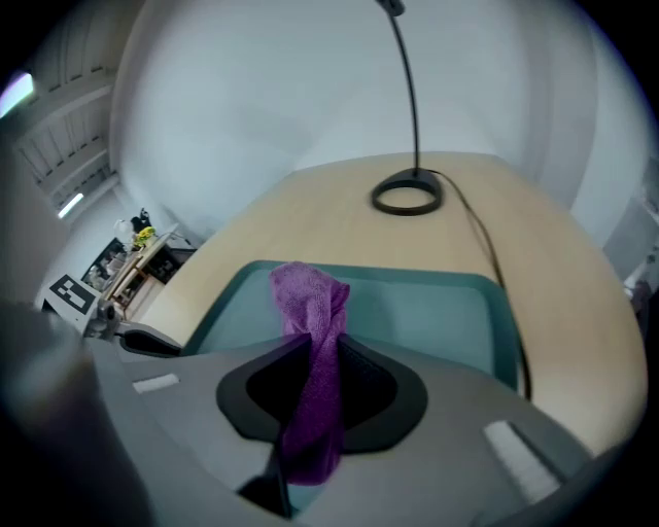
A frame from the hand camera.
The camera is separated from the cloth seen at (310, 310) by 11.1cm.
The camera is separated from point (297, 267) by 12.8cm.
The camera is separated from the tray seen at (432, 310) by 12.8cm.
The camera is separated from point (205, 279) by 26.5cm.
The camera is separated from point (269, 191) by 55.7cm.
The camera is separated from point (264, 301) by 18.9cm.
